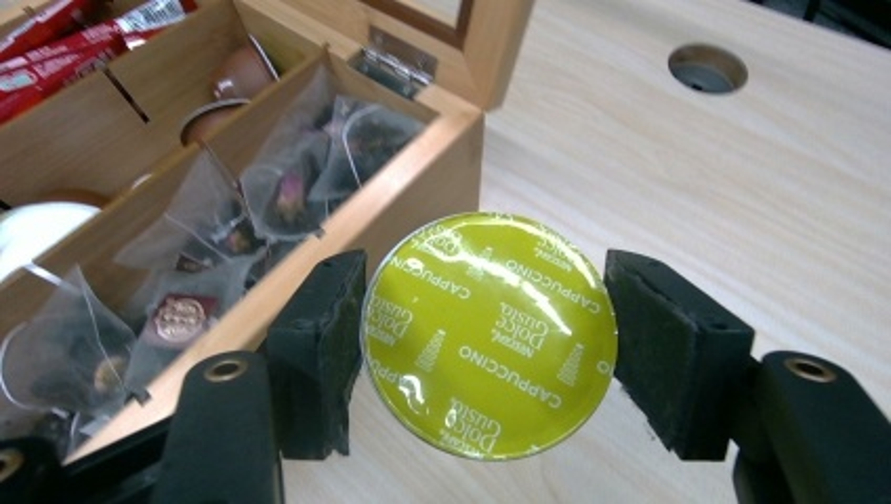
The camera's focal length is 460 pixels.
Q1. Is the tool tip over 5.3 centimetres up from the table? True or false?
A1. true

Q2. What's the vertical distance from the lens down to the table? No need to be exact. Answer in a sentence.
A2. The camera is at 21 centimetres.

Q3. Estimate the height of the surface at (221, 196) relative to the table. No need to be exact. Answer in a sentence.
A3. It's 6 centimetres up.

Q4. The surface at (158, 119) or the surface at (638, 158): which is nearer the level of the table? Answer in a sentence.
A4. It's the surface at (638, 158).

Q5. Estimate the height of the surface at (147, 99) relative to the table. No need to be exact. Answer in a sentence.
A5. It's 5 centimetres up.

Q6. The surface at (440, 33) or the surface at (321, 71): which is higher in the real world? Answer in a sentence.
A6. The surface at (440, 33) is higher.

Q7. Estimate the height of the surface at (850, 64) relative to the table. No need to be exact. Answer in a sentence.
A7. Its height is 0 centimetres.

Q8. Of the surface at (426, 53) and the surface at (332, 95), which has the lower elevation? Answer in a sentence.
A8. It's the surface at (332, 95).

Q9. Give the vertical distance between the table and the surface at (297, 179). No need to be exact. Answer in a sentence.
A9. Its height is 6 centimetres.

